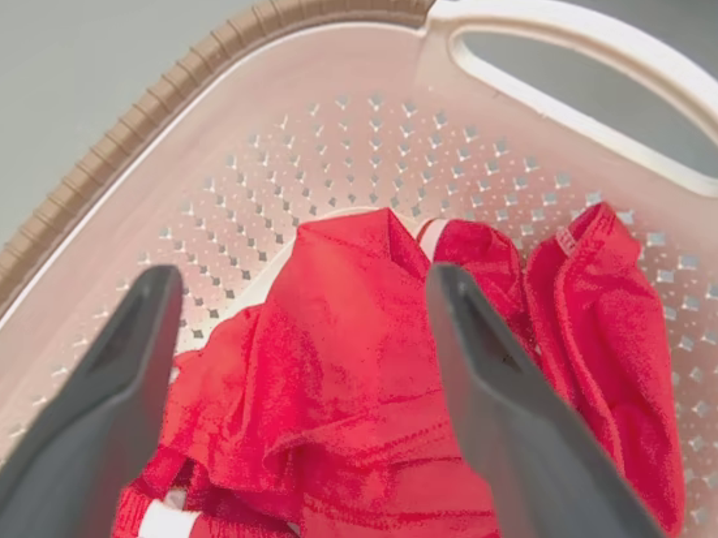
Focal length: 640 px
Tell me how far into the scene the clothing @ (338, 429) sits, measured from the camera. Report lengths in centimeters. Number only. 20.8
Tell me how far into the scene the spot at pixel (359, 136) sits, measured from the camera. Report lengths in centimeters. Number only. 25.5
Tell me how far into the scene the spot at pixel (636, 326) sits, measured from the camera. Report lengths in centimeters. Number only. 22.2
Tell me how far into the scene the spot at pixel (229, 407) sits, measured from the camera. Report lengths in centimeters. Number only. 25.4
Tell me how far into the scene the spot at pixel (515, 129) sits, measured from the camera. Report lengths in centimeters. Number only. 22.4
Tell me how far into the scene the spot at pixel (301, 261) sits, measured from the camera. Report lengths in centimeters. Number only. 24.0
